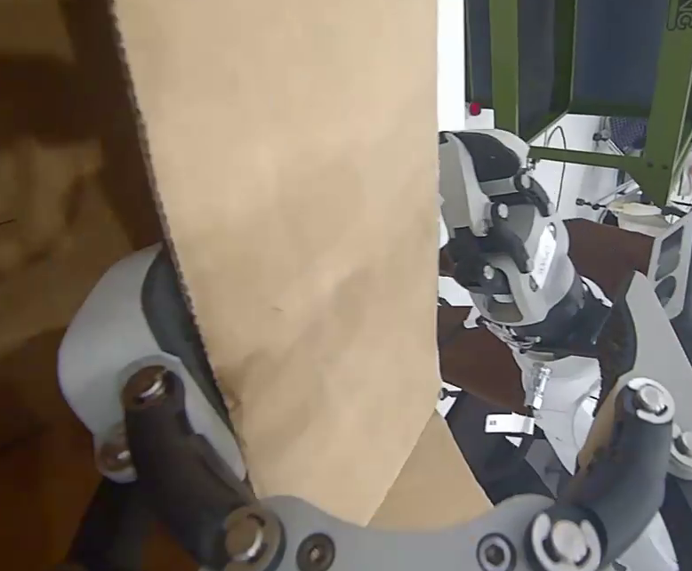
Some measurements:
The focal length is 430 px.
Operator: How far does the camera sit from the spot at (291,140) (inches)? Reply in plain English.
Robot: Around 4.3 inches.
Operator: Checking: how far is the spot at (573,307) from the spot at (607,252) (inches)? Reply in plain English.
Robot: roughly 19.7 inches
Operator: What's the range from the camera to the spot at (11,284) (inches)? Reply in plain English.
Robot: Approximately 9.0 inches.
